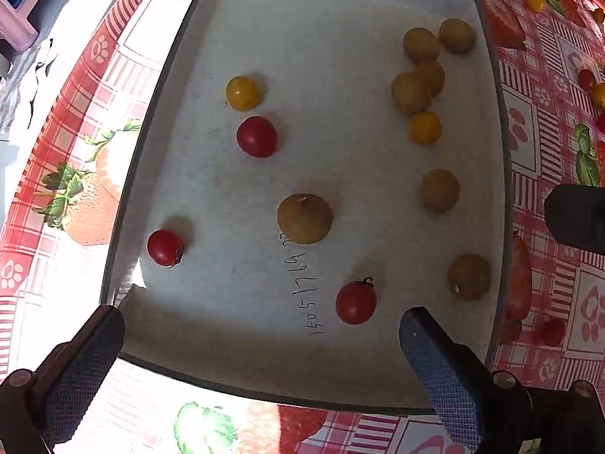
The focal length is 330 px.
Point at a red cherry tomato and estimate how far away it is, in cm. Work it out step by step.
Location: (165, 247)
Opposite edges: (159, 265), (169, 231)
Apparent size = √((169 − 159)² + (265 − 231)²) = 35 px
Physical size ≈ 2.0 cm
Distance from the camera = focal length × physical size ÷ apparent size = 330 × 2.0 ÷ 35 = 18.9 cm
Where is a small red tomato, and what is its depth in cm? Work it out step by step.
Location: (357, 297)
Opposite edges: (335, 307), (376, 298)
Apparent size = √((376 − 335)² + (307 − 298)²) = 42 px
Physical size ≈ 2.2 cm
Distance from the camera = focal length × physical size ÷ apparent size = 330 × 2.2 ÷ 42 = 17.3 cm
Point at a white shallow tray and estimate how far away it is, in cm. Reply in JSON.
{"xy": [315, 26], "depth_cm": 21.3}
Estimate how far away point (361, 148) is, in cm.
19.1
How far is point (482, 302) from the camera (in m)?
0.153
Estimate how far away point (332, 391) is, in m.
0.154
